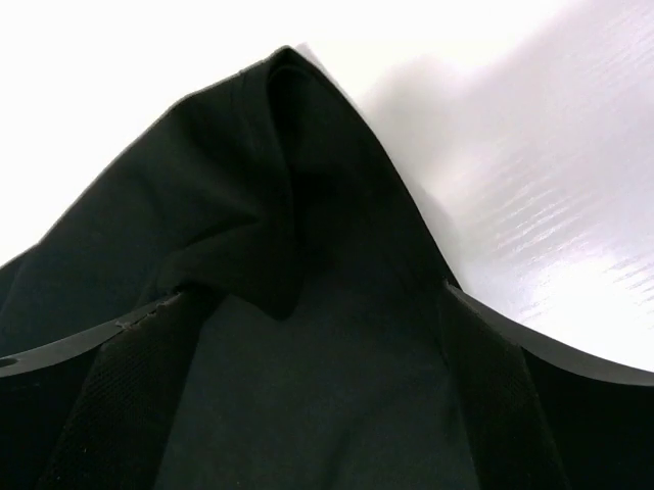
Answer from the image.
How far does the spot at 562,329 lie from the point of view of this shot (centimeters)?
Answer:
About 16.2 cm.
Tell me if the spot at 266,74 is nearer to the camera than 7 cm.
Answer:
No.
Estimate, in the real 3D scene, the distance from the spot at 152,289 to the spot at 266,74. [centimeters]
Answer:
About 10.9 cm.
